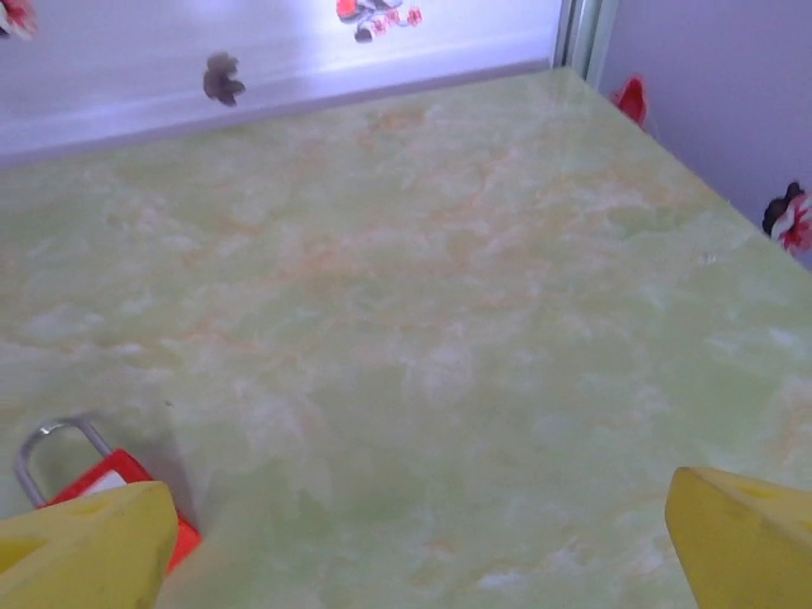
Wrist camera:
how far do the fingers have to go forward to get to the padlock
Measure in millimetres.
70 mm.
How far to the left or right of where the gripper is pointing is the padlock? Measure in millimetres.
Left: 110 mm.
